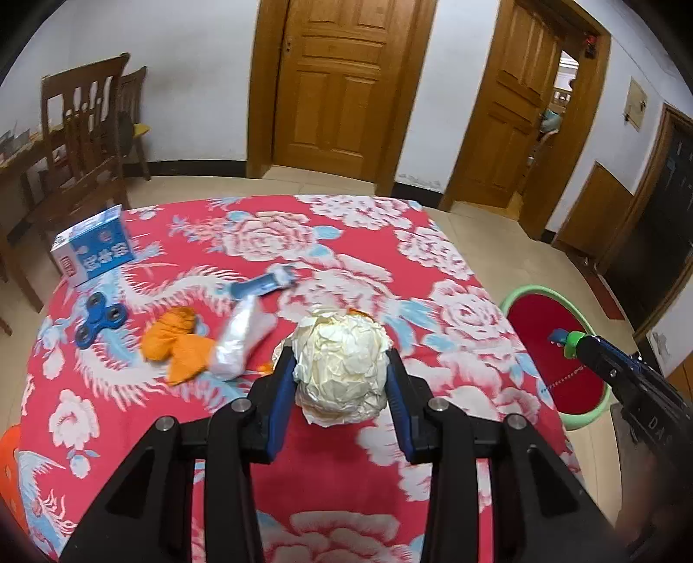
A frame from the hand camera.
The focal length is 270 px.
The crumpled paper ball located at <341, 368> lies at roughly 93 mm from the camera.
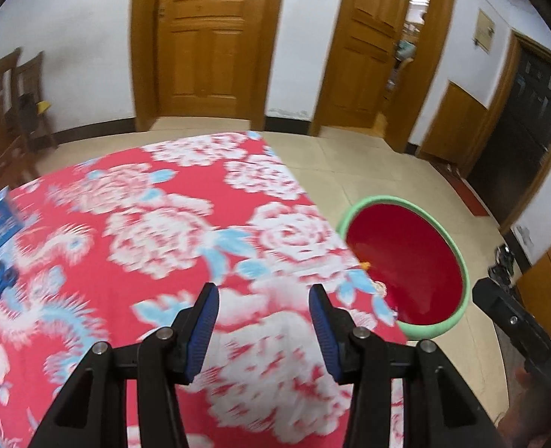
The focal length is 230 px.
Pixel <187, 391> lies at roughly 135 mm from the camera.
